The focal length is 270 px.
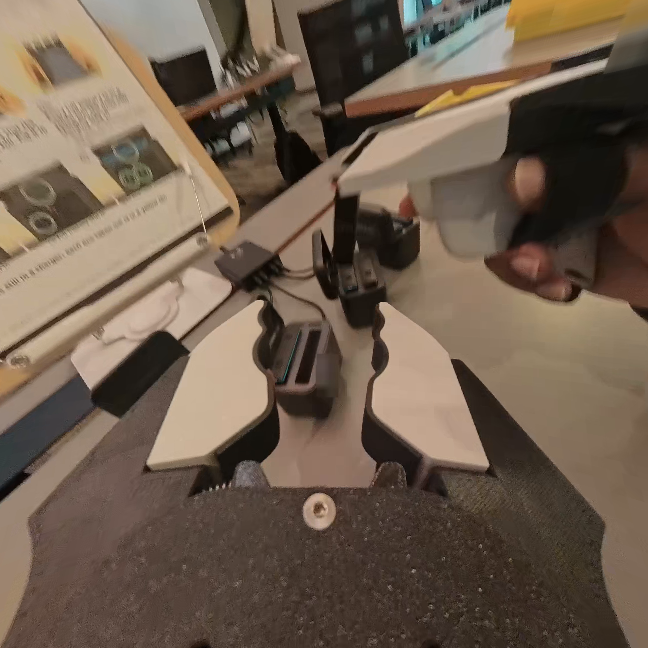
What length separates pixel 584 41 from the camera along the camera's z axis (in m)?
0.47

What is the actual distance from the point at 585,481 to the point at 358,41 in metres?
1.74

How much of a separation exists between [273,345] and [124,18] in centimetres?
516.8

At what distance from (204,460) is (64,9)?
43.1 centimetres

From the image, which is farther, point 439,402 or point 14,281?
point 14,281

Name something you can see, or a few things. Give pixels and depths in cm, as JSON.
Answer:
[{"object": "black battery", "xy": [345, 230], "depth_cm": 12.6}, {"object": "grey table", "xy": [508, 368], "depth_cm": 22.7}, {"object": "blue-edged battery", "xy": [288, 357], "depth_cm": 22.9}]

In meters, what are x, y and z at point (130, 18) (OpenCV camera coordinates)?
(-2.292, -3.613, 3.214)

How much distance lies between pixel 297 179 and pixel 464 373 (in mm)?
2575

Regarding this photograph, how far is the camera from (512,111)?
80 millimetres

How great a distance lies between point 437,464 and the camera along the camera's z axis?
6.1 cm

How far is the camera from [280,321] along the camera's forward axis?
265 mm

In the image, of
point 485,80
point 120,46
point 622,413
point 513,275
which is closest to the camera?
point 513,275

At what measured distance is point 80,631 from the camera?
3.6cm

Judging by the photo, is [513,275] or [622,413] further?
[622,413]

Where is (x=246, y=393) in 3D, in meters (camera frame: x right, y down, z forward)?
(-0.022, 0.020, 0.077)

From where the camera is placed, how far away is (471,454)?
6.3 centimetres

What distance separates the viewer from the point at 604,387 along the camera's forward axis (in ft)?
0.65

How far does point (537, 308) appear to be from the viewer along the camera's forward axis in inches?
10.15
